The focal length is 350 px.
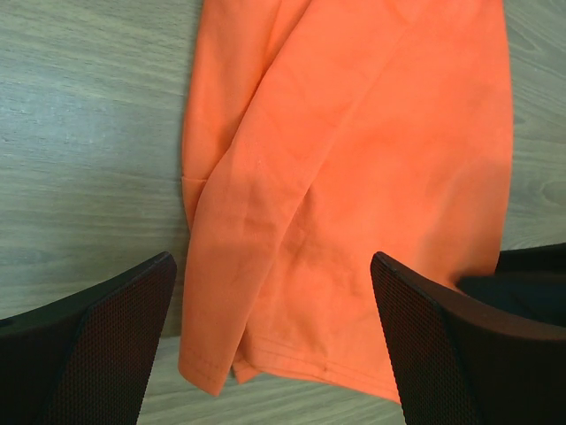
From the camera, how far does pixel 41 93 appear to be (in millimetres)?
161

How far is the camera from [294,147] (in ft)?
0.67

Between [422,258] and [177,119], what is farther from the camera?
[422,258]

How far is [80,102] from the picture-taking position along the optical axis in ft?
0.55

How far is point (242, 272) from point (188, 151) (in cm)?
7.3

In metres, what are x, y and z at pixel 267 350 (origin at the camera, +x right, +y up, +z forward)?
(-0.011, -0.086, 0.223)

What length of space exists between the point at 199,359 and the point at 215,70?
157 mm

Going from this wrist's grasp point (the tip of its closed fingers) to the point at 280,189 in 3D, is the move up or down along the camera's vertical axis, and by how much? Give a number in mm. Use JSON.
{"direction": "up", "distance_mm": 34}

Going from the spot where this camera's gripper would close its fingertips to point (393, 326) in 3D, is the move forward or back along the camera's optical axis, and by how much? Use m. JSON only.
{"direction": "back", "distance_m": 0.029}

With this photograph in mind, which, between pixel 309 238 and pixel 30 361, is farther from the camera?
pixel 309 238

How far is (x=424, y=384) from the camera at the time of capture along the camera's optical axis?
9.4cm

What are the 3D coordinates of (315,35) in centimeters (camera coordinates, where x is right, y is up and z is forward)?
(1.8, 11.0, 21.0)

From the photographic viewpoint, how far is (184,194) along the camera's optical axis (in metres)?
0.20

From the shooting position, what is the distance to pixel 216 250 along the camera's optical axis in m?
0.19

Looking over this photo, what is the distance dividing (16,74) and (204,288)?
133mm

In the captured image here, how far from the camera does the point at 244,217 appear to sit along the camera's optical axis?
189mm

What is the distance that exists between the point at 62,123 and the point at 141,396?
5.17 inches

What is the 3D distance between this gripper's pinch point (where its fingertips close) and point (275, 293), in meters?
0.08

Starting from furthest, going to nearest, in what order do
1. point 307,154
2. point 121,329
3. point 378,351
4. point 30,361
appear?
point 378,351
point 307,154
point 121,329
point 30,361

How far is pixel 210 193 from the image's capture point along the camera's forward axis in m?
0.19

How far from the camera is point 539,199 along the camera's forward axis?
1.270ft

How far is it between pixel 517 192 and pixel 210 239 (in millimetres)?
340

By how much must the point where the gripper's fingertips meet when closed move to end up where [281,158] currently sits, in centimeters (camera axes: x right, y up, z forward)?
(0.4, 5.2, 5.0)

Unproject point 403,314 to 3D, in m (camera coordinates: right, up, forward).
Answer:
(0.038, -0.031, 0.110)

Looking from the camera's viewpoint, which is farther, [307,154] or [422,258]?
[422,258]

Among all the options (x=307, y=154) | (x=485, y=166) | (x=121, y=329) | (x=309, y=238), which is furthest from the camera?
(x=485, y=166)

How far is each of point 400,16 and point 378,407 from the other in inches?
12.27
